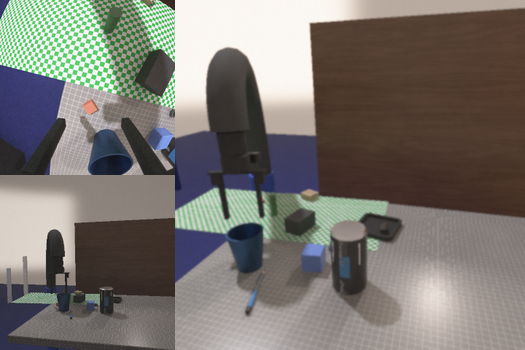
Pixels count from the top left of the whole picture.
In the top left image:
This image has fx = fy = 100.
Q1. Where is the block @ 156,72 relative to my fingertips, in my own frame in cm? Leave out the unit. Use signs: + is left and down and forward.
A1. -10.0, -6.4, 3.0

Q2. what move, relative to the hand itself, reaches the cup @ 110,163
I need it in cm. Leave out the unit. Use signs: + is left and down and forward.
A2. -3.2, 10.8, 2.0

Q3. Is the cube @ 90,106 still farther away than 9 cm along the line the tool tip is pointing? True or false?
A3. False.

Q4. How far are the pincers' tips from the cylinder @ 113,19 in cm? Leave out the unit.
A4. 13.8

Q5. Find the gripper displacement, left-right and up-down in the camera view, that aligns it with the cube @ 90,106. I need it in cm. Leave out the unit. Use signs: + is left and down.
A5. 0.6, -0.2

